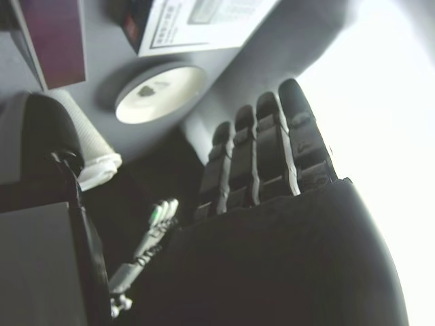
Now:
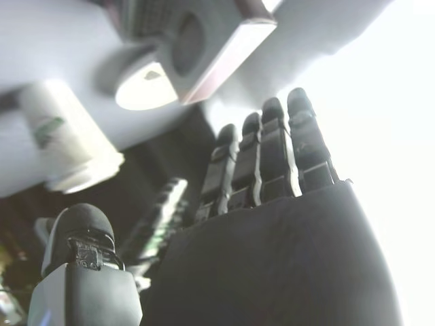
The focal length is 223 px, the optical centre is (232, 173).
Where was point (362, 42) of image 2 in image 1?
[319, 60]
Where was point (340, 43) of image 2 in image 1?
[302, 62]
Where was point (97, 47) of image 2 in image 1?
[107, 62]
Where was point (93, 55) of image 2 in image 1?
[103, 69]
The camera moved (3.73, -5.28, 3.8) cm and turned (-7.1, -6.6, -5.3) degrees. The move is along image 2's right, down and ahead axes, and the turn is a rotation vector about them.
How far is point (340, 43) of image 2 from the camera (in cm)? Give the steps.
Match in image 1: (302, 62)
Lens distortion: small
Without the rotation = (302, 62) rotated by (7.1, 6.6, 5.3) degrees = (351, 28)
Parallax in y = 28 - 43 = -15 px
Pixels from centre = 28 - 173 = -145 px
Depth = (focal length · move down - pixels from centre · move ahead) / parallax = (223 · (-5.28) - (-145) · 3.8) / (-15) = (-1177.44 - (-551)) / (-15) = -626.44 / (-15) = 41.8 cm
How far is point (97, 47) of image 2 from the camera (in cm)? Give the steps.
Match in image 1: (107, 62)
Lens distortion: small
Without the rotation = (107, 62) rotated by (7.1, 6.6, 5.3) degrees = (143, 22)
Parallax in x = 143 - 97 = 46 px
Pixels from centre = 143 - 232 = -89 px
Depth = (focal length · move right - pixels from centre · move ahead) / parallax = (223 · 3.73 - (-89) · 3.8) / 46 = (831.79 - (-338.2)) / 46 = 1169.99 / 46 = 25.4 cm
